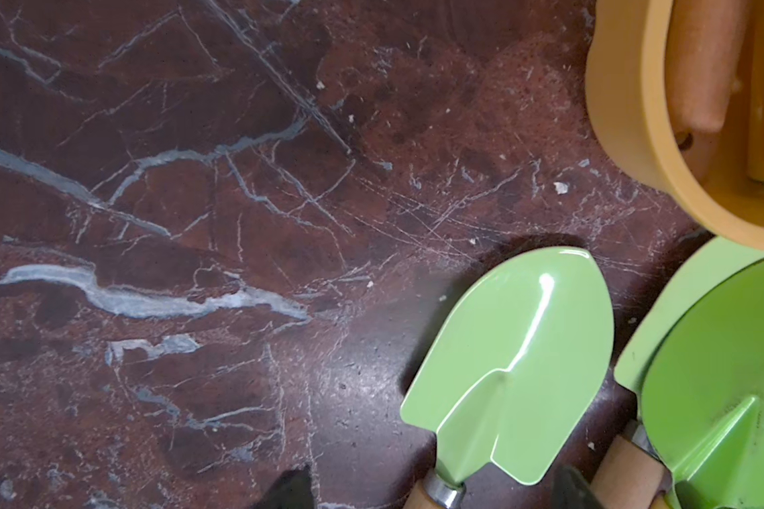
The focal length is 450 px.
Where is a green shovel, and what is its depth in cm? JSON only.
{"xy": [509, 377], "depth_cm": 19.5}
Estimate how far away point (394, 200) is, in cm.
18.0
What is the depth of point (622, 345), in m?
0.202
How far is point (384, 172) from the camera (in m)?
0.178
